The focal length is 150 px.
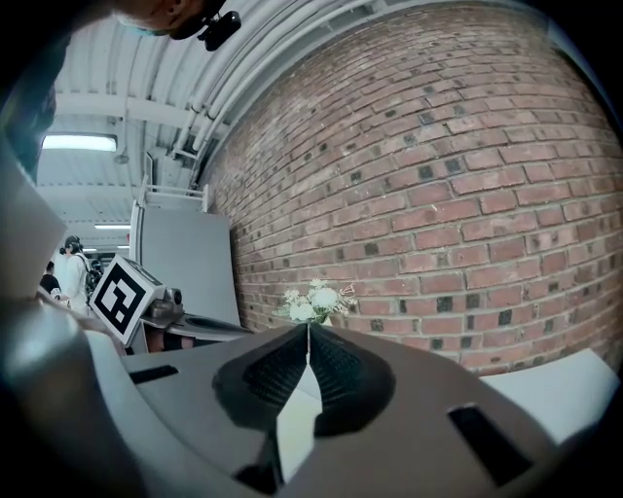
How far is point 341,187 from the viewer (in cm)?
46.5

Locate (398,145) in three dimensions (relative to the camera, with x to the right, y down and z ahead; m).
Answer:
(0.260, -0.313, 0.342)

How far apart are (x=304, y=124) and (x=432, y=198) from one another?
62.0cm

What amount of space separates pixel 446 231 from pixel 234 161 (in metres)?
1.353

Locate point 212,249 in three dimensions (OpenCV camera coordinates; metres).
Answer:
(-0.560, -0.008, 0.751)

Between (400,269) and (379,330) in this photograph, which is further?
(379,330)

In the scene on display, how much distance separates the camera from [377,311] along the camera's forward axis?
1.319ft

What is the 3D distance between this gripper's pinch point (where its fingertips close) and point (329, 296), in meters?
0.310

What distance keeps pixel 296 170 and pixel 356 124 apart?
0.990 feet

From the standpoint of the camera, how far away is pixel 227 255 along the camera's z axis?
2.698ft

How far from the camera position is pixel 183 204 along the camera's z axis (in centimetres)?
114.4

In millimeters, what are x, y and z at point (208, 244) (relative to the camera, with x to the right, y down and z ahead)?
(-575, -36, 735)

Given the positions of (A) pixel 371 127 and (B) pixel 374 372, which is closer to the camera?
(B) pixel 374 372

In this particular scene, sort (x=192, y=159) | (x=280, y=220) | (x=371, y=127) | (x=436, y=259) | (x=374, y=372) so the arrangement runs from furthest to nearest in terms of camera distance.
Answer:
(x=192, y=159) → (x=280, y=220) → (x=371, y=127) → (x=436, y=259) → (x=374, y=372)

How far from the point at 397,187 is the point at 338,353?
1.430ft

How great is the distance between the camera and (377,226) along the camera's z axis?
1.314 ft

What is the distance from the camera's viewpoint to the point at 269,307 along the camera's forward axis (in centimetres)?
72.2

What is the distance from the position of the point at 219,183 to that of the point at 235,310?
1.140 metres

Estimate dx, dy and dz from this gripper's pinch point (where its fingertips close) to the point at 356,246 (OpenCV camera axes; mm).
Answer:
(149, -66, 335)

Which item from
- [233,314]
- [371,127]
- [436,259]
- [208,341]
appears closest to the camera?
[208,341]

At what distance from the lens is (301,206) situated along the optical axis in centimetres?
57.3

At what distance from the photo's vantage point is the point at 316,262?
0.535m

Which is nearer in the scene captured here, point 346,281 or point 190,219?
point 346,281

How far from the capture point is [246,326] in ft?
2.926

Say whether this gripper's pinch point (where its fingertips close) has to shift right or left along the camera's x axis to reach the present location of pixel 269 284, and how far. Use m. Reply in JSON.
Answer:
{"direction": "left", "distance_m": 0.201}

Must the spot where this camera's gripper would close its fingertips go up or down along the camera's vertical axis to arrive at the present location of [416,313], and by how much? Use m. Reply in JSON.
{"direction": "down", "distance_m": 0.119}

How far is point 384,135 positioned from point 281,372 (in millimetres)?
578
